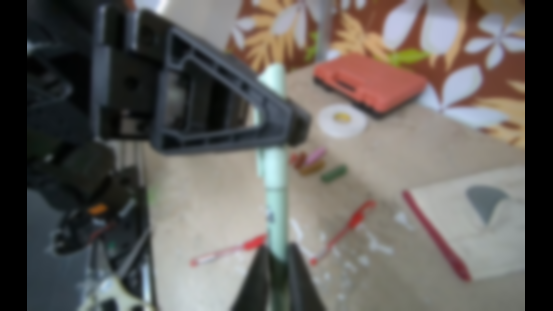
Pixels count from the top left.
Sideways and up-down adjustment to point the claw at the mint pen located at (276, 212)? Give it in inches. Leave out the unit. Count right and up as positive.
[0.1, 0.9]

